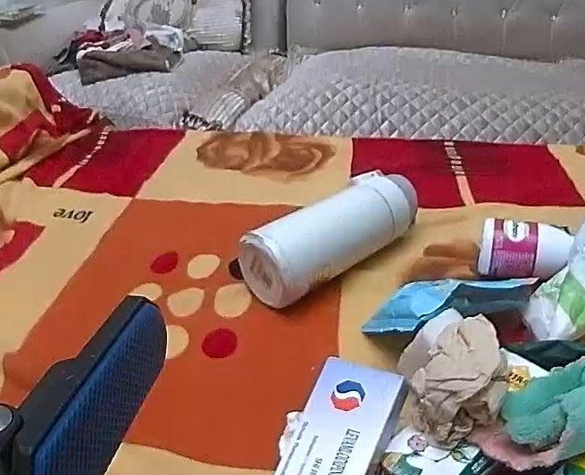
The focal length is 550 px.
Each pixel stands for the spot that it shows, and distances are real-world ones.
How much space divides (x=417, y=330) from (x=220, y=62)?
4.831 ft

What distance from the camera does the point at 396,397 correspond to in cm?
27.5

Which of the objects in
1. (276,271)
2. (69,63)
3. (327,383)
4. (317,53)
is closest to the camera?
(327,383)

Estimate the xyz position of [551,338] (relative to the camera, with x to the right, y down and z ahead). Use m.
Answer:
(0.180, 0.077, 0.357)

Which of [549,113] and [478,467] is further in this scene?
[549,113]

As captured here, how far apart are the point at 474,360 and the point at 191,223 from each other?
1.251 feet

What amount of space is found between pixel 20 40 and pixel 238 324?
5.212ft

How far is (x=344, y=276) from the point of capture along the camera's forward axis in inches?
18.79

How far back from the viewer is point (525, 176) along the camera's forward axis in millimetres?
608

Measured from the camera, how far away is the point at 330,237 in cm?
44.3

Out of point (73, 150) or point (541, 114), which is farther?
point (541, 114)

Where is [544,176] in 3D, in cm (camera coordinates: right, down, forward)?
(29.8, -6.9, 60.4)

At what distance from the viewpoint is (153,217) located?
1.949 feet

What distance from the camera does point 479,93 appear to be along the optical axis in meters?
1.22

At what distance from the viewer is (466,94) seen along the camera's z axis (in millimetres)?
1229

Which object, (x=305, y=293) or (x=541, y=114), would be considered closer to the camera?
(x=305, y=293)

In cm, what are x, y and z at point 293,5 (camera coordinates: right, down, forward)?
(-1.5, -79.3, 178.7)

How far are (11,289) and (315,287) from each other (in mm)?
296

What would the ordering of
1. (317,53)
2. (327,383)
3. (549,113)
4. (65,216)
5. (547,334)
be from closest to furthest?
1. (327,383)
2. (547,334)
3. (65,216)
4. (549,113)
5. (317,53)

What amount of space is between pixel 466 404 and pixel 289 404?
13.7 centimetres

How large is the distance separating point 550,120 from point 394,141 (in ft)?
2.00

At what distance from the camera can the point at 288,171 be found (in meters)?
0.67

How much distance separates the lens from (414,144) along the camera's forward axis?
2.344 ft
